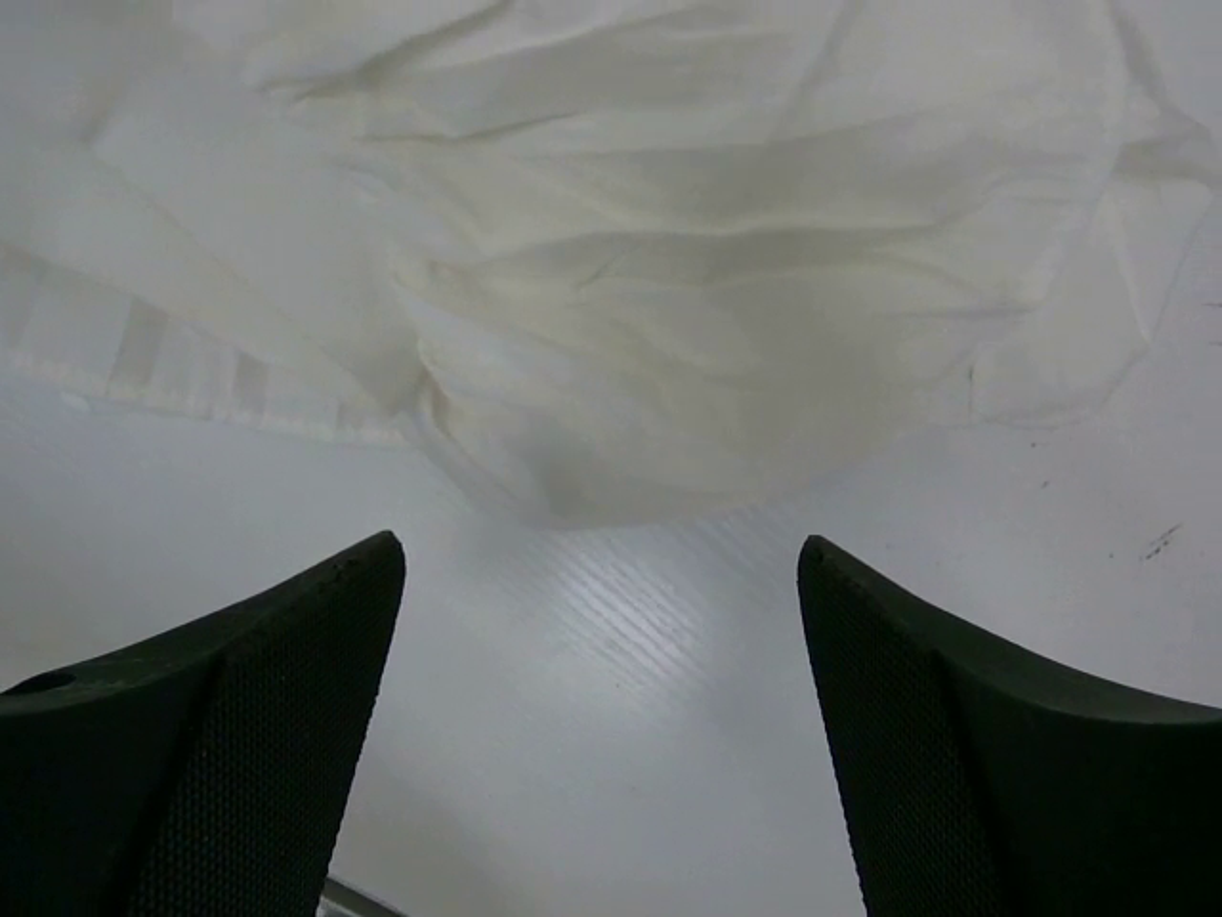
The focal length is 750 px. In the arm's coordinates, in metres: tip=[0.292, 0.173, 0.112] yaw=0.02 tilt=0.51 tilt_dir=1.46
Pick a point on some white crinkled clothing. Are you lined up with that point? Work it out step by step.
White crinkled clothing: at (642, 258)
Going straight down, the gripper lands at: (591, 402)
Error right in the image ≈ 0.016 m
Error up in the image ≈ 0.046 m
Image right, in the arm's axes = (cos(yaw), sin(yaw)) = (cos(0.02), sin(0.02)) = (1.000, 0.020)
Image up, in the arm's axes = (-sin(yaw), cos(yaw)) = (-0.020, 1.000)
Move = error right * image right + error up * image up = 0.016 * (1.000, 0.020) + 0.046 * (-0.020, 1.000) = (0.015, 0.046) m
New position = tip + move = (0.292, 0.173) + (0.015, 0.046) = (0.307, 0.219) m
Length of the move = sqrt(0.015^2 + 0.046^2) = 0.048 m
Lined up (within 0.02 m)? 0.048 >= 0.02, so no
